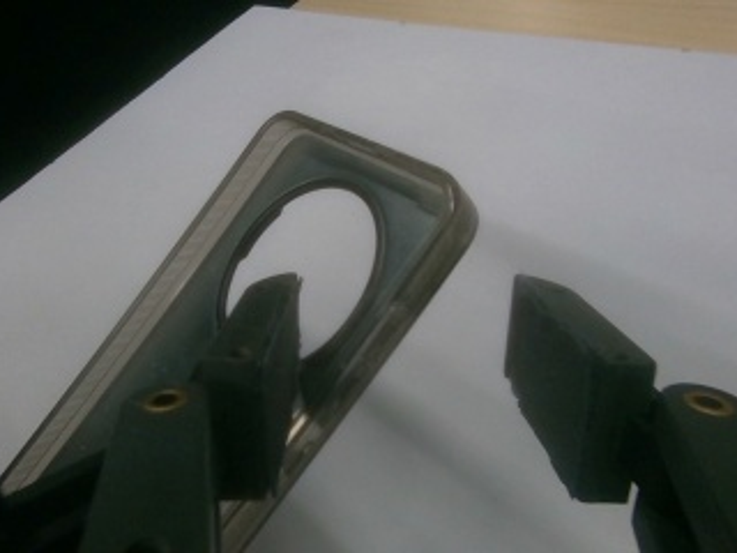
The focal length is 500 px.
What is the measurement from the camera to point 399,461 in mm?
181

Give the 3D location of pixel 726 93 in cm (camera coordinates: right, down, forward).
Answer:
(17.4, -8.9, 24.4)

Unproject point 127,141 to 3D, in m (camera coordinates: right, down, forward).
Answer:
(-0.195, -0.109, 0.401)

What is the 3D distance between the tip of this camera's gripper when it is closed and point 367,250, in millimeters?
141

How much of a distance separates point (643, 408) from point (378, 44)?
363mm

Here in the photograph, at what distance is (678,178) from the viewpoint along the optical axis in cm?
22.2

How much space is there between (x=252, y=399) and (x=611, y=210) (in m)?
0.201

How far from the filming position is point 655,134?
242 mm

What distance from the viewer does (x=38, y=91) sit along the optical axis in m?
0.707

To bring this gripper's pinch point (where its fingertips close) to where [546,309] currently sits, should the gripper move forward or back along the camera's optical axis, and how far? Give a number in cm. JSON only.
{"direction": "back", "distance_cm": 2.5}

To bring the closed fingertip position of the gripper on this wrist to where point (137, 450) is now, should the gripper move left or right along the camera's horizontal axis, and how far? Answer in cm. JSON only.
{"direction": "left", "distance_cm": 3.4}

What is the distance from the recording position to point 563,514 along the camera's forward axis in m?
0.156

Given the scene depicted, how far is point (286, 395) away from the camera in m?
0.086

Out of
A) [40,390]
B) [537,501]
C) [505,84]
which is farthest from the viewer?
[505,84]

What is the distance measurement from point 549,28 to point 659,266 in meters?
0.231

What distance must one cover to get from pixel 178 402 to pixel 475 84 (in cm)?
29.5

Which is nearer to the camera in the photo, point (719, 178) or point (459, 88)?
point (719, 178)

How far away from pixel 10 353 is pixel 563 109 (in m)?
0.341

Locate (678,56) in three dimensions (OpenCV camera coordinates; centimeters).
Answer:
(16.7, -11.9, 27.1)

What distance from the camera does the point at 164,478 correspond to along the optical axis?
54 millimetres

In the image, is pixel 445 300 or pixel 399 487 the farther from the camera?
pixel 445 300

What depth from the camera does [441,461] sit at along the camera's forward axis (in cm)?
17.7

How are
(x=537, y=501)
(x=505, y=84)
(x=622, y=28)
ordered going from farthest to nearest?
(x=622, y=28) > (x=505, y=84) > (x=537, y=501)

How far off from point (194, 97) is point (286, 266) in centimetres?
23.2

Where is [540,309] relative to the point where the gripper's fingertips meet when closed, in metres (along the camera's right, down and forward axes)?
(0.023, -0.001, -0.024)

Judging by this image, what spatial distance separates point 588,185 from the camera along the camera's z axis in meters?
0.235
